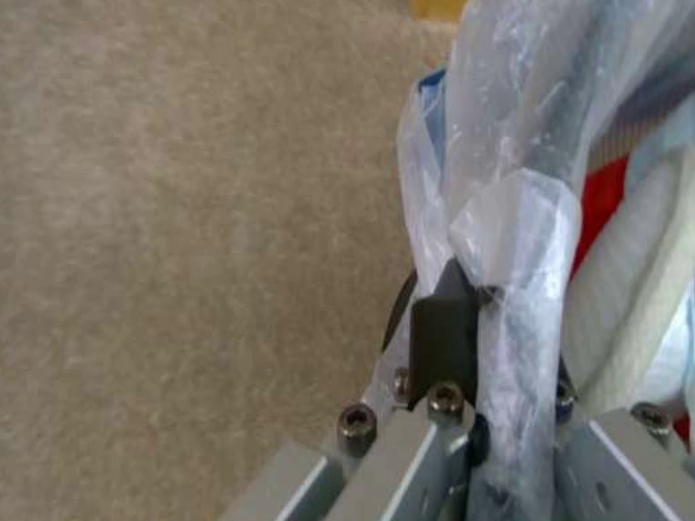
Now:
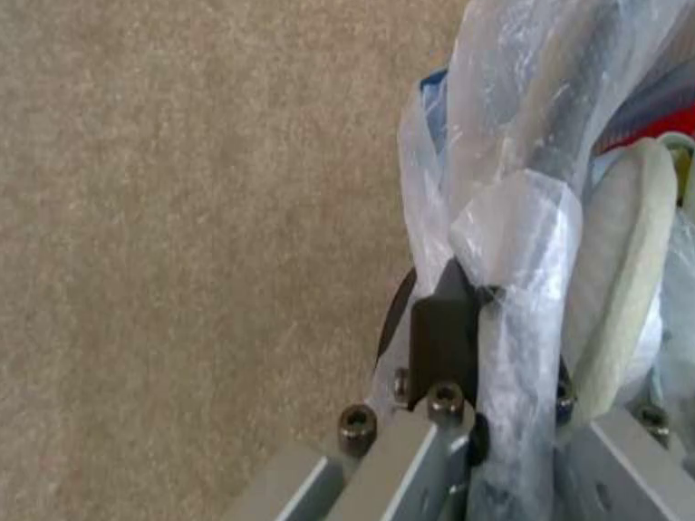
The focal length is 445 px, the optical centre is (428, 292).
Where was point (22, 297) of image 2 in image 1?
[303, 317]
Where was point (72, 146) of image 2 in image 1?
[331, 185]
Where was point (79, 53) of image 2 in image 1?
[329, 103]
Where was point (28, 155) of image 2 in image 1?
[299, 192]
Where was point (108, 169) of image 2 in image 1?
[359, 207]
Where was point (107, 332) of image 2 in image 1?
[369, 351]
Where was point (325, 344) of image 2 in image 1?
hidden
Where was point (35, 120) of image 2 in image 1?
[302, 161]
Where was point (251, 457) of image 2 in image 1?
hidden
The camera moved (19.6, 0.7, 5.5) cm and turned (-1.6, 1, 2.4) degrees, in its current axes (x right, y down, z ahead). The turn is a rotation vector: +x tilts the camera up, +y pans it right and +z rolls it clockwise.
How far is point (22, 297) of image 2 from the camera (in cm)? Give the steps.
Same point in image 1: (303, 317)
Lens distortion: small
With the camera's turn undone = (303, 317) rotated by (1.6, -1, -2.4) degrees = (296, 310)
Parallax in x = 296 - 22 = 274 px
Pixels from centre = 296 - 428 = -132 px
Depth = (focal length * move right - pixels from centre * move ahead) / parallax = (445 * 19.6 - (-132) * 5.5) / 274 = (8722 - (-726)) / 274 = 9448 / 274 = 34.5 cm
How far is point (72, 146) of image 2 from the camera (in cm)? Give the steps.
Same point in image 1: (331, 185)
Lens distortion: small, but non-square pixels can throw off triangulation
Depth by eye ~ 37.1 cm
